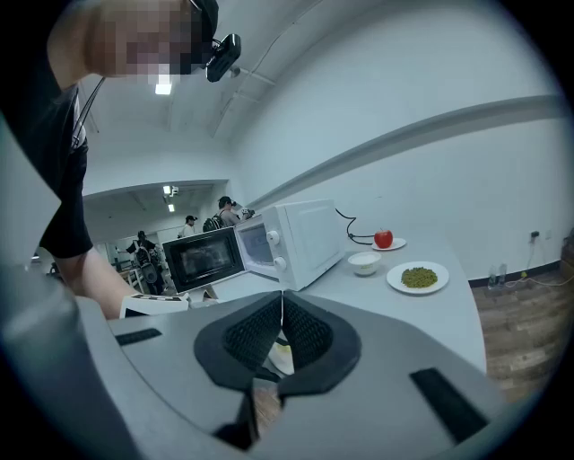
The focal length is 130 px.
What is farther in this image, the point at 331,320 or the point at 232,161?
the point at 232,161

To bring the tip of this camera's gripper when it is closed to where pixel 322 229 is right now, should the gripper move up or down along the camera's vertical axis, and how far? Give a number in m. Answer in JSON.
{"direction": "up", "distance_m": 0.046}

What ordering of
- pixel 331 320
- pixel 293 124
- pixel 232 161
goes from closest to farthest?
pixel 331 320 < pixel 293 124 < pixel 232 161

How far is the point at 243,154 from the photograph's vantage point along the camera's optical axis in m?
2.43

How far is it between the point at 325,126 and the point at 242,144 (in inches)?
71.30

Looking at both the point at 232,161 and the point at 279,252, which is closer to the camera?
the point at 279,252

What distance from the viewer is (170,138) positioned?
192.3cm

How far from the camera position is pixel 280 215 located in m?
0.35

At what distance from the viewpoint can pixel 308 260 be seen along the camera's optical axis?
1.269 ft

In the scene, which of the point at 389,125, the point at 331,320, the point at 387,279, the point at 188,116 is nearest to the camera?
the point at 331,320

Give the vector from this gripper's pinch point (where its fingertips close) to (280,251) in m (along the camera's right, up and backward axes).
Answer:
(-0.007, -0.012, -0.265)

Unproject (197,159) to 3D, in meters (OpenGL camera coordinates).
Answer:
(-1.767, 1.377, -2.307)

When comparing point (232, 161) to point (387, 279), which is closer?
point (387, 279)

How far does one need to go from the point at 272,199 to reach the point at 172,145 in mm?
2283

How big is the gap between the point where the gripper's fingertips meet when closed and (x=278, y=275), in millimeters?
317

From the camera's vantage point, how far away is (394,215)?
107.0 centimetres

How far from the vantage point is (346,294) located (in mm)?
308

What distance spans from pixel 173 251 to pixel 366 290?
2.445 feet

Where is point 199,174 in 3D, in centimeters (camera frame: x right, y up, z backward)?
(-169.0, 104.2, -233.0)

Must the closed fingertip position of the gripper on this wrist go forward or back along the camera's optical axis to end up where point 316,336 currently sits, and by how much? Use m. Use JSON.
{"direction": "back", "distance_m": 0.043}

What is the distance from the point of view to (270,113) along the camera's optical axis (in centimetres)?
170.1

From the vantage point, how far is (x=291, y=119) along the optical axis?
58.18 inches

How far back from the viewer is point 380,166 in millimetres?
1059

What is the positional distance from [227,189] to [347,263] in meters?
3.00

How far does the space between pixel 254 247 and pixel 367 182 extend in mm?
1221

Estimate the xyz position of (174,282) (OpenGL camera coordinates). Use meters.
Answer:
(-0.503, -0.250, -0.492)

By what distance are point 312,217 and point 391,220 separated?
113.9 cm
